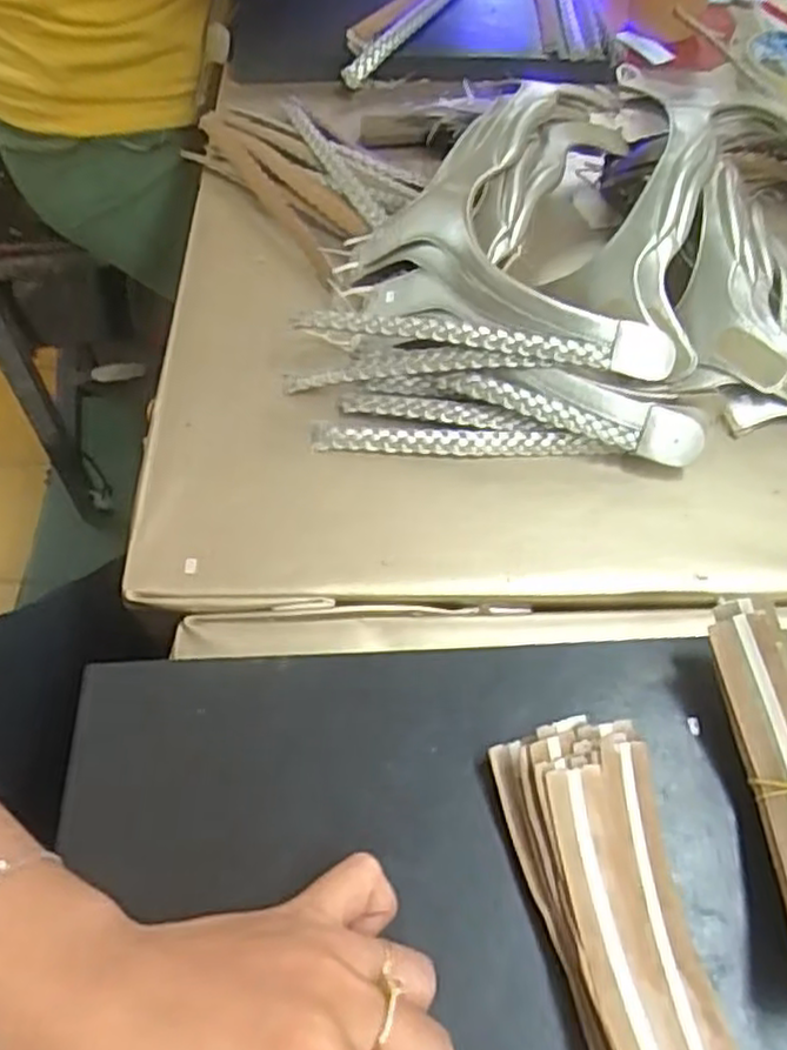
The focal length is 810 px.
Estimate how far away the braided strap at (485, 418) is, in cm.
43.4
